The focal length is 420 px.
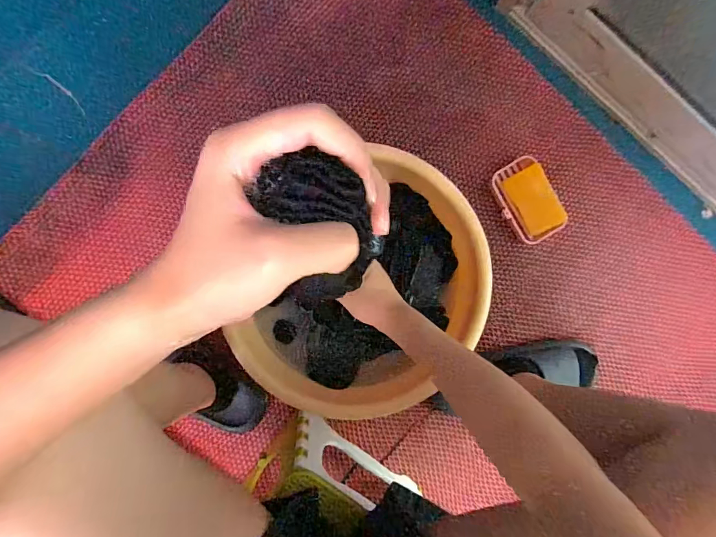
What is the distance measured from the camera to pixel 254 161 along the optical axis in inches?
6.50

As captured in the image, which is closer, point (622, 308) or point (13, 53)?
point (13, 53)

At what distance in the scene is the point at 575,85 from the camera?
655 millimetres

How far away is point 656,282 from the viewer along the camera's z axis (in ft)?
2.25

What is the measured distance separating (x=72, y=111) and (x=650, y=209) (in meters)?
0.88

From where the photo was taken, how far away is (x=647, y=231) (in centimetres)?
67.5

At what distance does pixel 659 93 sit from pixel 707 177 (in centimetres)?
16.8

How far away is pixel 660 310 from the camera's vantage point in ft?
2.26

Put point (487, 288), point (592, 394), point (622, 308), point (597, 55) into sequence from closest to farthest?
point (592, 394) < point (487, 288) < point (597, 55) < point (622, 308)

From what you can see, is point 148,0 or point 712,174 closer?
point 148,0

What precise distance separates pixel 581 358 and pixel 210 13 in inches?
31.48

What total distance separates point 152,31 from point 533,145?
61.4 centimetres

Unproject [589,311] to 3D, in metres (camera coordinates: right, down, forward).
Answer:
(0.386, 0.072, 0.696)

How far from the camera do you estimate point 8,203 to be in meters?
0.55

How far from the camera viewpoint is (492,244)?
2.257 feet

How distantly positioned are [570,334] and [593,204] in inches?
8.55

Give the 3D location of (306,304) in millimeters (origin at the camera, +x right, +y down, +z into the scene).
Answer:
(-76, 53, 614)

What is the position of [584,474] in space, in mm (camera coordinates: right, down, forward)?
(161, 146, 296)

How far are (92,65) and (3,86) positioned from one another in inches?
4.63

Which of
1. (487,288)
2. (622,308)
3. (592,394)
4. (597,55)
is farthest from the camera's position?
(622,308)

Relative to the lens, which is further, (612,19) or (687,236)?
(687,236)

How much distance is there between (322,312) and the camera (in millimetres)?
620

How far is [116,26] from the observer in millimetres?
578
